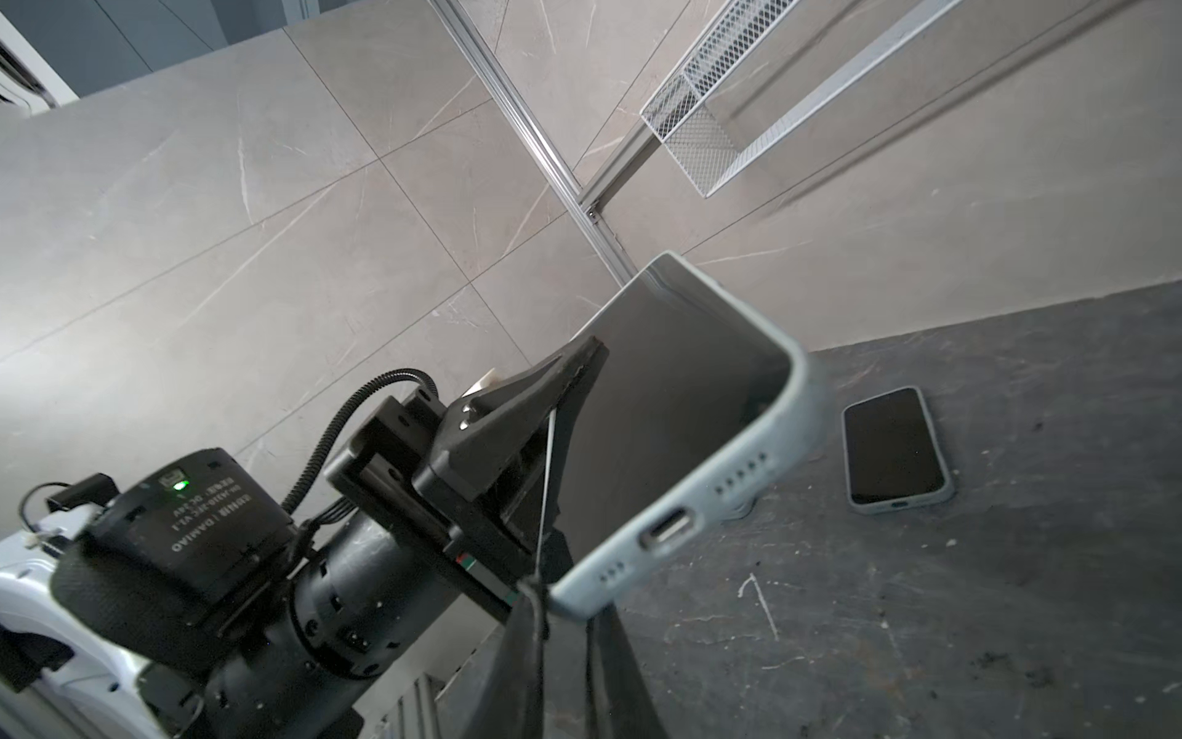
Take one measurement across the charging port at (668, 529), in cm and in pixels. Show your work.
Actual span ~ 1.1 cm
Edge pixels: (644, 547), (691, 514)
Span in the image = sqrt((691 - 644)**2 + (547 - 514)**2) = 57 px
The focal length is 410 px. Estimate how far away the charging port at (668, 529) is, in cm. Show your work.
Distance from the camera = focal length * actual span / span in the image = 410 * 1.1 / 57 = 7.9 cm
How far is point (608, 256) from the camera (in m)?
0.877
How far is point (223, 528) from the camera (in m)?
0.165
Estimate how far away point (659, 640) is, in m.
0.406
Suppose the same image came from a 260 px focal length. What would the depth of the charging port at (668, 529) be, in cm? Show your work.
Distance from the camera = focal length * actual span / span in the image = 260 * 1.1 / 57 = 5.0 cm
